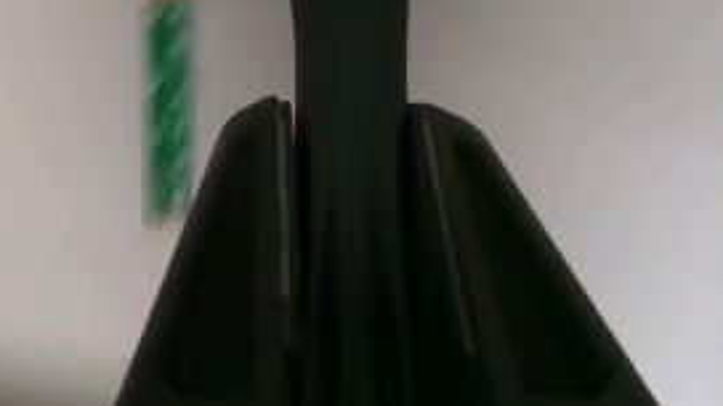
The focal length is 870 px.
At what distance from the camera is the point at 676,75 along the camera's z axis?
29.2 cm

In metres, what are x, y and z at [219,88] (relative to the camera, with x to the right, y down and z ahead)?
(-0.049, -0.039, 0.292)

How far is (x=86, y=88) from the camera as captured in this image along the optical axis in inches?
11.57

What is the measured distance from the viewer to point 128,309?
0.30m

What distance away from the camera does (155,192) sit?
0.967ft

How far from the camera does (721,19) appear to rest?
0.29 metres

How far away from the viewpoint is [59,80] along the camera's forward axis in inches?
11.54

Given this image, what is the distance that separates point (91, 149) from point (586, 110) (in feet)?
0.56

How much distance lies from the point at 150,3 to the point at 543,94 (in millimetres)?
136

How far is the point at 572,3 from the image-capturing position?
0.29 meters

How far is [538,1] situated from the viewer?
0.29 metres

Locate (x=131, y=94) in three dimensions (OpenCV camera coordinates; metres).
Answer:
(-0.081, -0.038, 0.294)

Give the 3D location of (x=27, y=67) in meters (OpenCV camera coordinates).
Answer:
(-0.117, -0.047, 0.292)

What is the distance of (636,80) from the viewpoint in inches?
11.54
